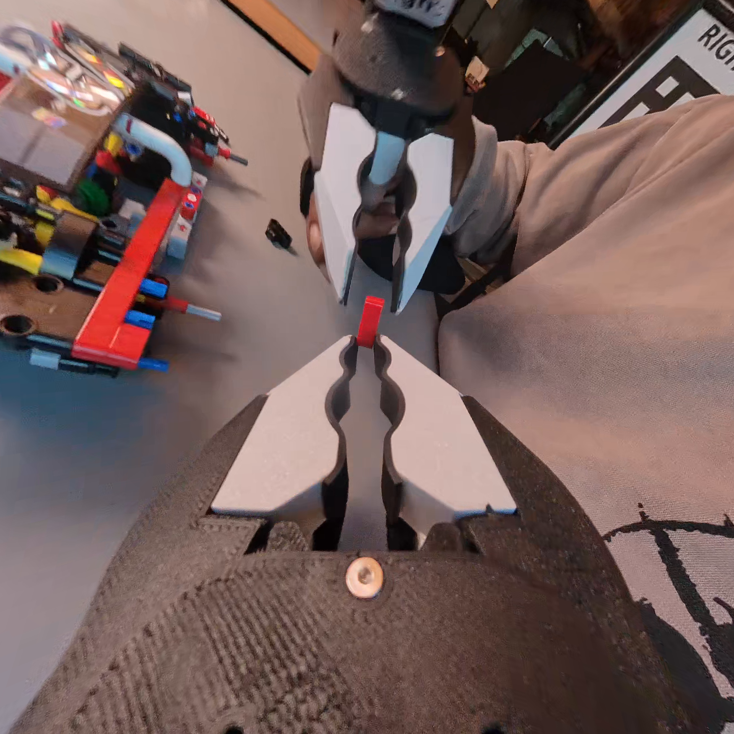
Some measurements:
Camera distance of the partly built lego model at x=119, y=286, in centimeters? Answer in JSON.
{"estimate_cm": 10.6}
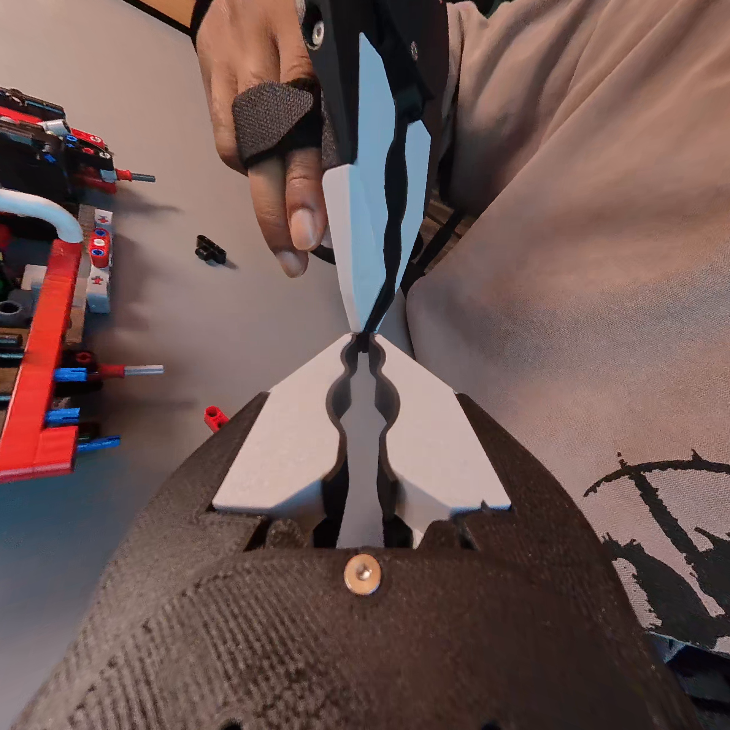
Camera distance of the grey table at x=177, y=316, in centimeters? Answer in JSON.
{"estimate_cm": 18.8}
